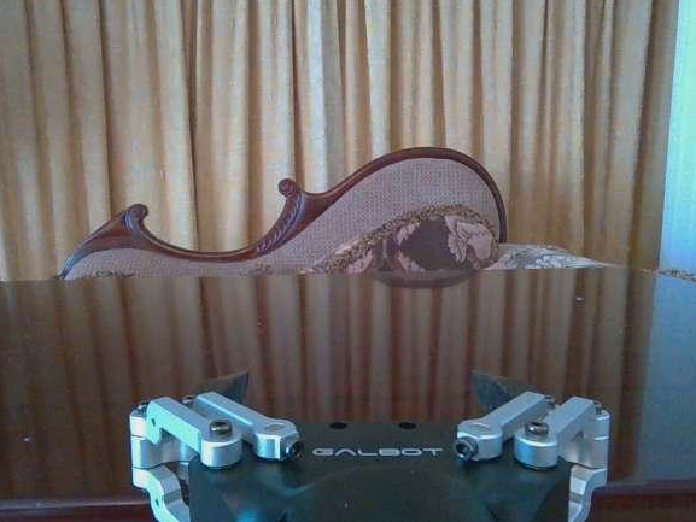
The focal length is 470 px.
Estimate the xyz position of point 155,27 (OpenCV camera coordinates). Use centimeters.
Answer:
(-88.0, -106.8, 214.4)

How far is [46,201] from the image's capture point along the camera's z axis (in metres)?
2.207

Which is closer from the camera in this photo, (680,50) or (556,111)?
(680,50)

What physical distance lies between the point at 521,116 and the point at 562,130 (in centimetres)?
22.4

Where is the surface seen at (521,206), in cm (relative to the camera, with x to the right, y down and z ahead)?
(85.8, -26.8, 235.7)

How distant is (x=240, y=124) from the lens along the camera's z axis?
2.210 metres

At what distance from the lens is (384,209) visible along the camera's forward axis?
5.567 ft

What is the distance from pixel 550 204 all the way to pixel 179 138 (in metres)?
1.839

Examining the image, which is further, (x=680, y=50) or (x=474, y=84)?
(x=474, y=84)

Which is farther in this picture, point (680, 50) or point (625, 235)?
point (625, 235)

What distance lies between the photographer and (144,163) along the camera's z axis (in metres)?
2.222

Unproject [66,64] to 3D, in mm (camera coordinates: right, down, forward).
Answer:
(-1282, -898, 2131)

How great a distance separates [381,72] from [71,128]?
1.466 metres

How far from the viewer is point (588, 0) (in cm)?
224.5

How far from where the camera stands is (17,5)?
6.836 feet

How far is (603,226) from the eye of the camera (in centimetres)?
242.6

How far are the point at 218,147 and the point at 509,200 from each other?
1.424 meters

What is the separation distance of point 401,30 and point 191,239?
1.393 metres

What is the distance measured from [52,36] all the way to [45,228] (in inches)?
34.38

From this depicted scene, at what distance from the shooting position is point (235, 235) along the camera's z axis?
2.278 m

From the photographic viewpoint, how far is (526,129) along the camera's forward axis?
2313mm
